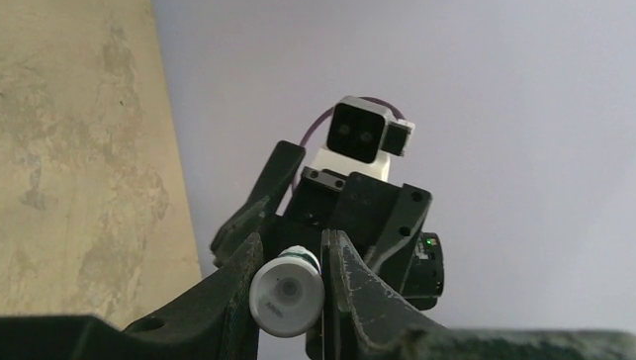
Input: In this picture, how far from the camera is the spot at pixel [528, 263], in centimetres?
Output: 76.3 cm.
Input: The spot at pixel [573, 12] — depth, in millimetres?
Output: 697 mm.
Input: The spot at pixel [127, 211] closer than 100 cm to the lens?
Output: Yep.
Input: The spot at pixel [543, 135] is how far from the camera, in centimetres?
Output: 72.9 cm.
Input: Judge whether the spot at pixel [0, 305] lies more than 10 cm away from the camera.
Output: Yep.
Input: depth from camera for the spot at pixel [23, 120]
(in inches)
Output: 16.2 in.
